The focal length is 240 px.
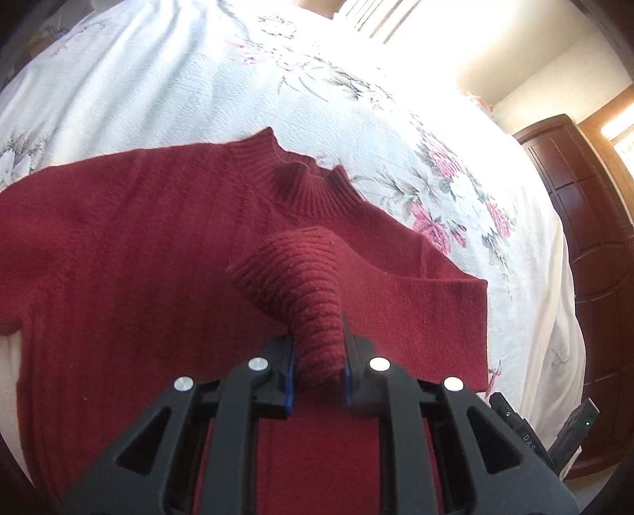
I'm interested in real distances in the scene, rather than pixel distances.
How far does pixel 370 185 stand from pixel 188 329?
0.28 meters

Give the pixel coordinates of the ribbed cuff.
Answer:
(301, 285)

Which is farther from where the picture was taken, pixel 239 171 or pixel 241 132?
pixel 241 132

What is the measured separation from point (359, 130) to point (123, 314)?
15.89 inches

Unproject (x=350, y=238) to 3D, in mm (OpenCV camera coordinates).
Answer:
(34, -24, 259)

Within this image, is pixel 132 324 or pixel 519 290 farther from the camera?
pixel 519 290

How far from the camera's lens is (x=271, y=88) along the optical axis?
0.31 meters

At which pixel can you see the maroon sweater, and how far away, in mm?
(131, 254), 148 mm

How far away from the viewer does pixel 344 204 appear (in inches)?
10.63

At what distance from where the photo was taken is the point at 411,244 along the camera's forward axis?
0.924 feet

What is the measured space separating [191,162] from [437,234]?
0.34 meters

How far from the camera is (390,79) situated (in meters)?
0.53

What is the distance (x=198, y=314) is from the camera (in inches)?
6.26

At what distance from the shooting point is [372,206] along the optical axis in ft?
0.90

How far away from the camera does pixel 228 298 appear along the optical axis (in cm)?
17.4

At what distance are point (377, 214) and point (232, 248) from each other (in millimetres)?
168

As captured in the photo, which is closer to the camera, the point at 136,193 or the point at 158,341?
the point at 158,341

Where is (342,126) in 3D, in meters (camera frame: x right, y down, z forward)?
(0.037, -0.216, 0.347)

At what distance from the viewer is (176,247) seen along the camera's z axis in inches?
6.65
